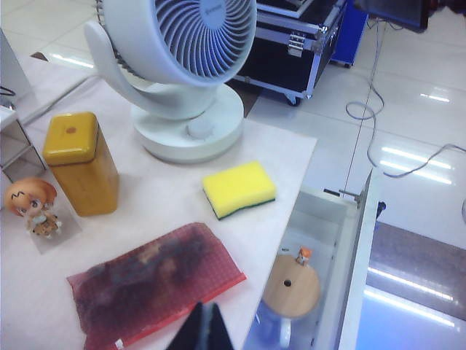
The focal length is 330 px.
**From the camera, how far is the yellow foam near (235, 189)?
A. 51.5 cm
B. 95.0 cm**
A

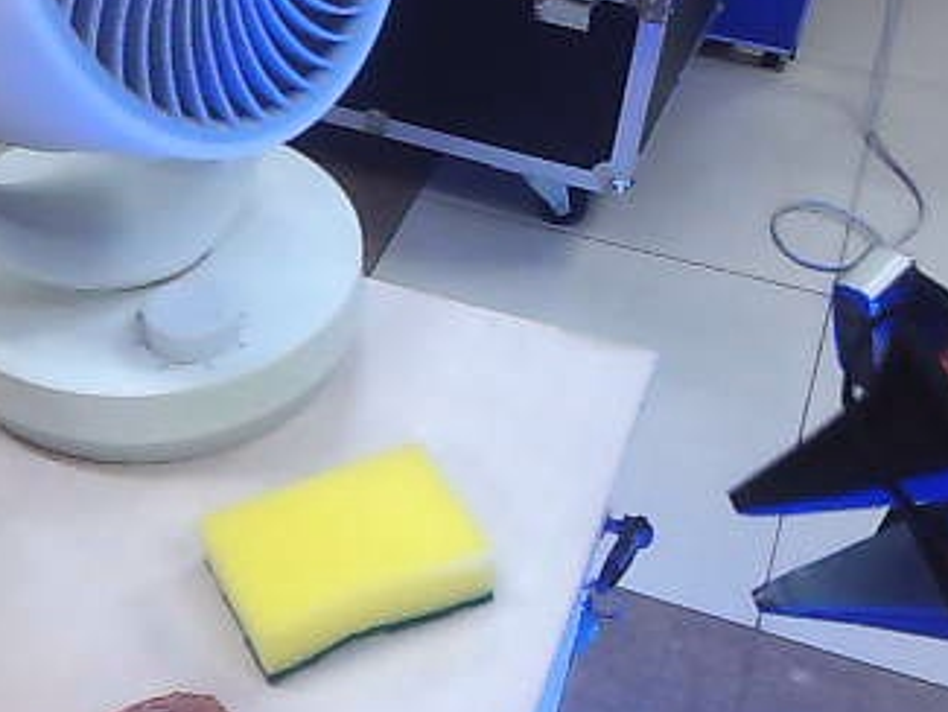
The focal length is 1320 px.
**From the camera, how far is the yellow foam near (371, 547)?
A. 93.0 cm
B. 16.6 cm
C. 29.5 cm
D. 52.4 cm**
D

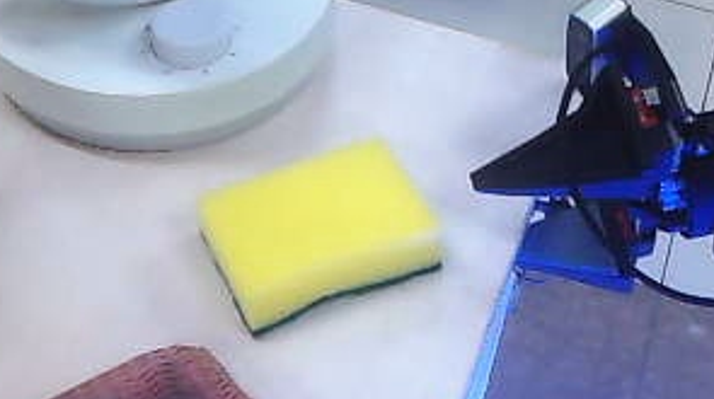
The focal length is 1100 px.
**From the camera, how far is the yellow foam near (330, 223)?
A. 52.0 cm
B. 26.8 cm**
A

